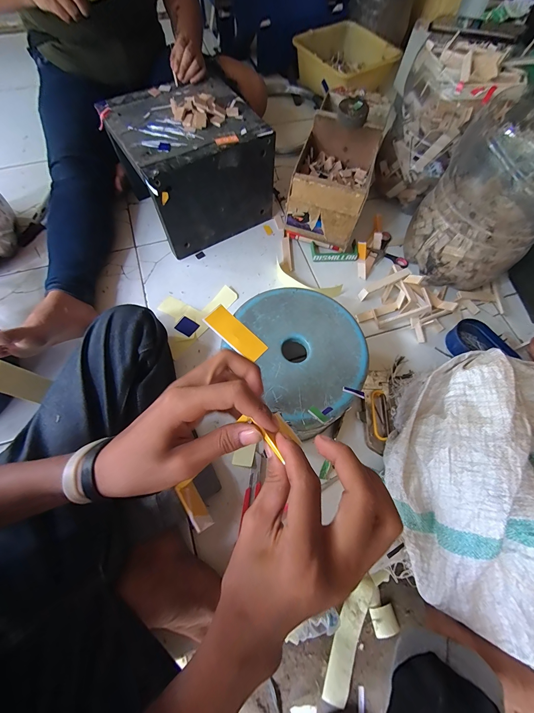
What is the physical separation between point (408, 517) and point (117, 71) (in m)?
1.245

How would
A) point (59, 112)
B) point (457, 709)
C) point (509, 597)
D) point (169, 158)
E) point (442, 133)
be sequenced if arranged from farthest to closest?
point (59, 112)
point (442, 133)
point (169, 158)
point (509, 597)
point (457, 709)

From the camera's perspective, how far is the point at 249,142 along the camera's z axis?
555 millimetres

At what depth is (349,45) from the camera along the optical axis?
0.955 m

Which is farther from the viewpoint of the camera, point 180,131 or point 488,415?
point 180,131

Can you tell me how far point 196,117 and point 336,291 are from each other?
454 mm

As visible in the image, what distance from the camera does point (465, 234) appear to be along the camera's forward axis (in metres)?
0.553

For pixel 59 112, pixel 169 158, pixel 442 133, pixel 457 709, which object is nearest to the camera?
pixel 457 709

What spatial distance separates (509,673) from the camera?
42.7 cm

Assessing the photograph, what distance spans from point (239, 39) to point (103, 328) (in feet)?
3.960

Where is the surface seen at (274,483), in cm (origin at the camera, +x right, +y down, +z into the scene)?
(0.5, 9.5, 20.7)

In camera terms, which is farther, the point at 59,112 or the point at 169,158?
the point at 59,112

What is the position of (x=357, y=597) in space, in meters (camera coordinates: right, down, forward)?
(0.175, 0.464, 0.534)

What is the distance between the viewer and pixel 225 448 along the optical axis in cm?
21.6

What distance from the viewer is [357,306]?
2.156ft

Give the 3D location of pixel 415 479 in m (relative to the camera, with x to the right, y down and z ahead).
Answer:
(0.244, 0.202, 0.455)

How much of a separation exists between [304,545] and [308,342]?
0.312 m

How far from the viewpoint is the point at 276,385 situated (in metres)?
0.405

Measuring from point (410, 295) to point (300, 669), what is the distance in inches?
29.24

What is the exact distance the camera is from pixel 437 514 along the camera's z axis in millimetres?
421

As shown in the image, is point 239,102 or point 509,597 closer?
point 509,597

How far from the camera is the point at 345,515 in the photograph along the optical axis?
169 mm

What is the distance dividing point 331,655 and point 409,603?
17.9 centimetres
